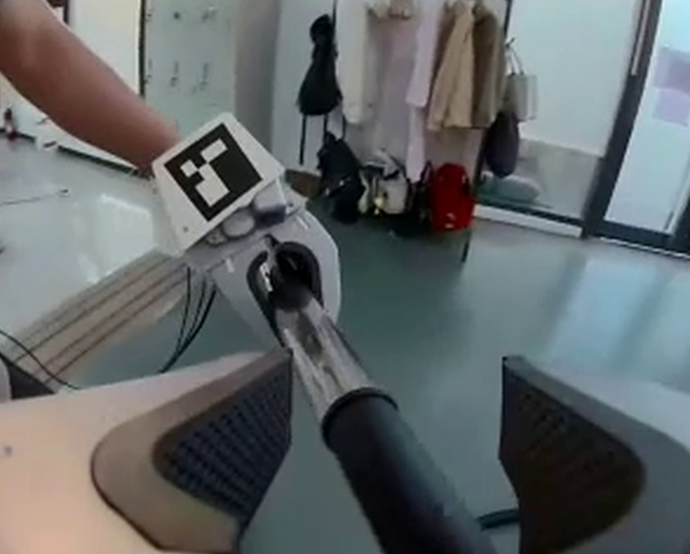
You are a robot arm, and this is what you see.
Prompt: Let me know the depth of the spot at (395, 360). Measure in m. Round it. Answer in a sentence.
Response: The distance between the lens and the spot at (395, 360) is 1.4 meters.

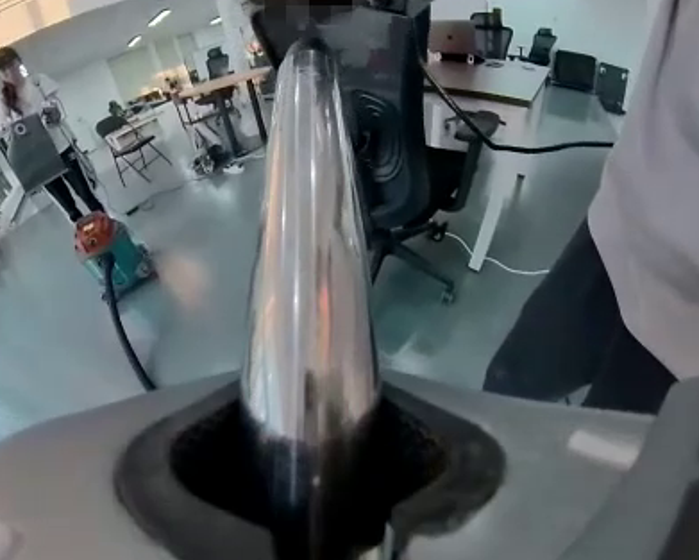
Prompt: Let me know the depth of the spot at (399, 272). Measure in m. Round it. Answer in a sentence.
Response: The distance between the lens and the spot at (399, 272) is 1.2 meters.

